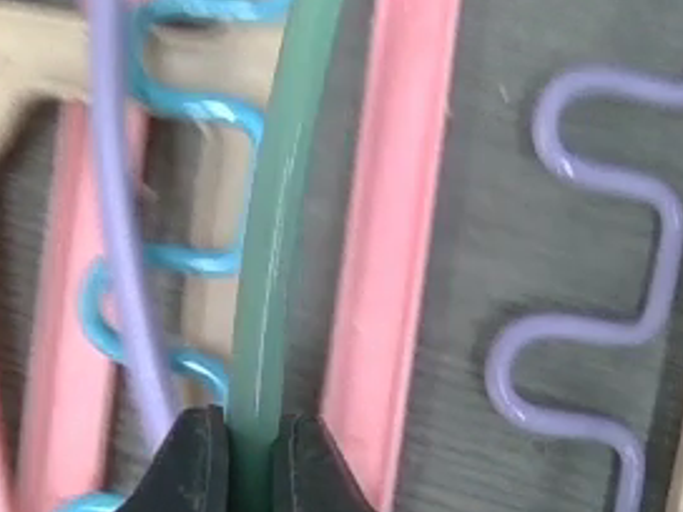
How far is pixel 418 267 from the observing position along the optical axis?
0.697 feet

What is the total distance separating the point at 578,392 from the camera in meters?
0.216

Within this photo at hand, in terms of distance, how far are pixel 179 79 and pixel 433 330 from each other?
0.071 metres

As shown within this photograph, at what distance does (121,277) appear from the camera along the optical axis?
7.82 inches

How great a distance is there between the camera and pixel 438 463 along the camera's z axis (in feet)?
0.714

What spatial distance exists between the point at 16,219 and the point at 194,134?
0.140 feet

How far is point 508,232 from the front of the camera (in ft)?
0.715

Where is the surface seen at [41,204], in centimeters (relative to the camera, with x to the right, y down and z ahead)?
(-6.3, -1.1, 22.6)

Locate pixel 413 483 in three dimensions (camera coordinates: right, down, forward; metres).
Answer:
(0.014, 0.046, 0.218)

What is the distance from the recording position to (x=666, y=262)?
21.5 centimetres

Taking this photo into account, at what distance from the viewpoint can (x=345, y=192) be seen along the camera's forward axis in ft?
0.717

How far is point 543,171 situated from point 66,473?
112mm

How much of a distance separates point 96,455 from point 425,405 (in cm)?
6.7

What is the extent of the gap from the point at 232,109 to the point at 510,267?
0.063 meters

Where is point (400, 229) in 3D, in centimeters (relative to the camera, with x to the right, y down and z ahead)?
(1.1, -0.5, 21.3)

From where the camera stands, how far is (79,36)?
20.8 cm

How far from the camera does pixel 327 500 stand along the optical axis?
10.5 cm

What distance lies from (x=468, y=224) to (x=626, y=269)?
0.032 m
